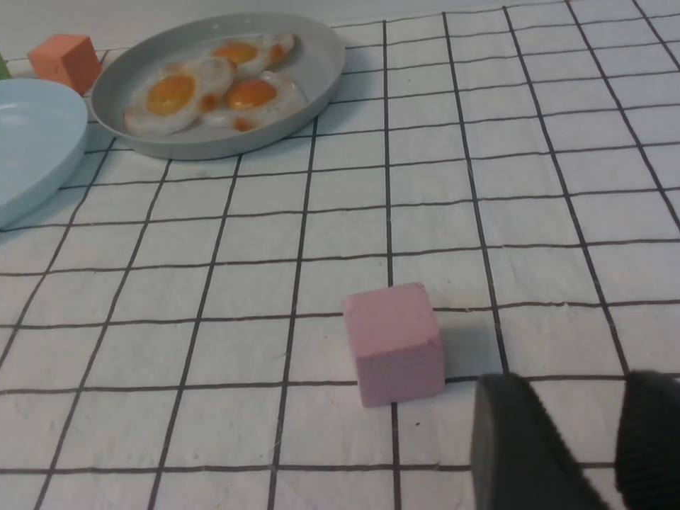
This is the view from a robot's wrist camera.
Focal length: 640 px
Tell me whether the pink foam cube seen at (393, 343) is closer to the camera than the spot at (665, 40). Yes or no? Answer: Yes
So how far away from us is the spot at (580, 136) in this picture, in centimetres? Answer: 38.7 centimetres
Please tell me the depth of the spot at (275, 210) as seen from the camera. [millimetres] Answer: 376 millimetres
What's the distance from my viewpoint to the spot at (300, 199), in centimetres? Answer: 38.1 centimetres
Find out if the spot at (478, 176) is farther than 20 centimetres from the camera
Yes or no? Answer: Yes
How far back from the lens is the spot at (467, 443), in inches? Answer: 9.9 inches
